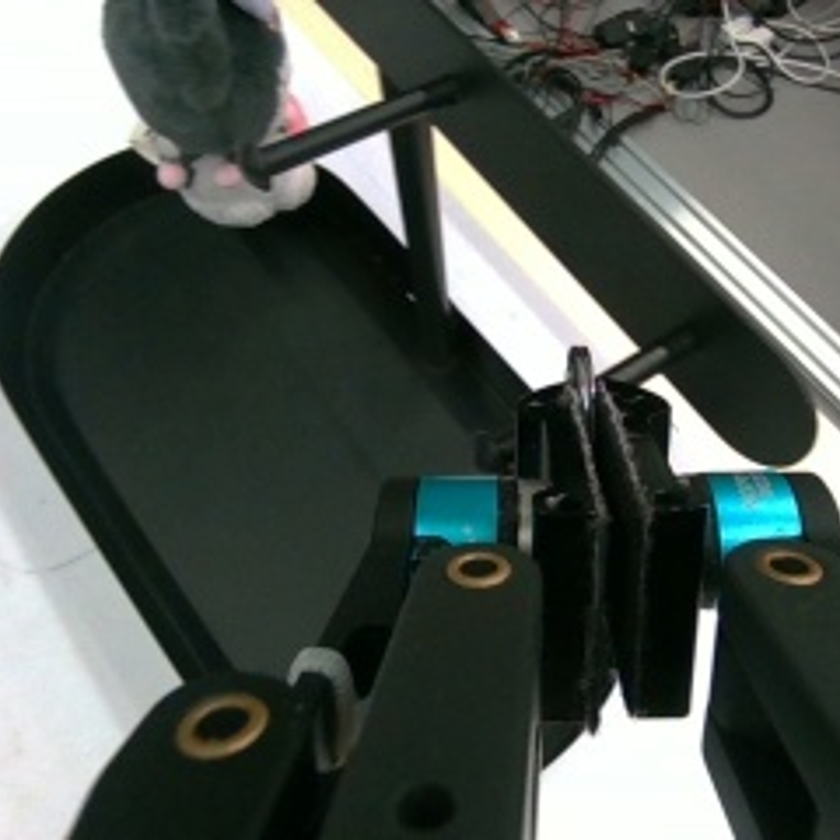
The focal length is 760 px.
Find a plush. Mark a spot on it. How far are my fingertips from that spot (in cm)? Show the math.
Where the fingertips would meet: pixel (567, 477), depth: about 11.2 cm
Plush: pixel (194, 50), depth: about 20.4 cm
Forward = object depth - fingertip depth = 20.4 - 11.2 = 9.2 cm
Right of the fingertips: about -9.4 cm
Down from the fingertips: about -10.9 cm
Total distance = sqrt(forward^2 + right^2 + down^2) = sqrt(9.2^2 + (-9.4)^2 + (-10.9)^2) = 17.1 cm
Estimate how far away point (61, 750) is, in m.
0.255
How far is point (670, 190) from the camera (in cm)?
119.8
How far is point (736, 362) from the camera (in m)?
0.115
